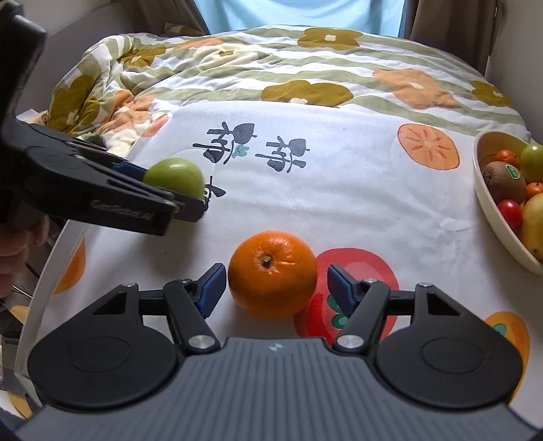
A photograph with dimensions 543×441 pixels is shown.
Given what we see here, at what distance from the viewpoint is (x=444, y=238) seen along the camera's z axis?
7.09 inches

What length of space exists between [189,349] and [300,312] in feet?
0.392

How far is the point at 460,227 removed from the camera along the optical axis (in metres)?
0.184

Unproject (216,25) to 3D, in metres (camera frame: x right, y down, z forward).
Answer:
(-0.362, -1.129, 1.238)

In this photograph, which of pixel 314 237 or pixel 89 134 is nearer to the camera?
pixel 314 237

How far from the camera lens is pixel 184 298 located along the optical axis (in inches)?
3.14

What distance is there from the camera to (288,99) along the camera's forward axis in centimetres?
62.6

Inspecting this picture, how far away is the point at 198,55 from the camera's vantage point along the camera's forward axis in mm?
832

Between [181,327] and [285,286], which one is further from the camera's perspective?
[285,286]

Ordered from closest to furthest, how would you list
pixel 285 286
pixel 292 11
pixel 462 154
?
pixel 285 286 → pixel 462 154 → pixel 292 11

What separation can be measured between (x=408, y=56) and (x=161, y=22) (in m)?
1.434

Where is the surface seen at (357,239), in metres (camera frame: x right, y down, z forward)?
(0.064, 0.024, 0.190)

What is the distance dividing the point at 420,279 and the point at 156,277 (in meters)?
0.208

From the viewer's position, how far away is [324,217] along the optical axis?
0.669ft

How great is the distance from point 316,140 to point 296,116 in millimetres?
50

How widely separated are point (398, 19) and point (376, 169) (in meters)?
1.402

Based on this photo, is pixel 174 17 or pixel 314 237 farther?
pixel 174 17

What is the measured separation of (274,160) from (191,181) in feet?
0.302

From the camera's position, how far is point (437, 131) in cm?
25.9

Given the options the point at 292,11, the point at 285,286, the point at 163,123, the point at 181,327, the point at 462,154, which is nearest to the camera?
the point at 181,327

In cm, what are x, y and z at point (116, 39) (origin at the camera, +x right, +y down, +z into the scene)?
(-63.0, -67.1, 68.9)

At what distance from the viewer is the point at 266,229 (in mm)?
202

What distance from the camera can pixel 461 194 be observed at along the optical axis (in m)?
0.203
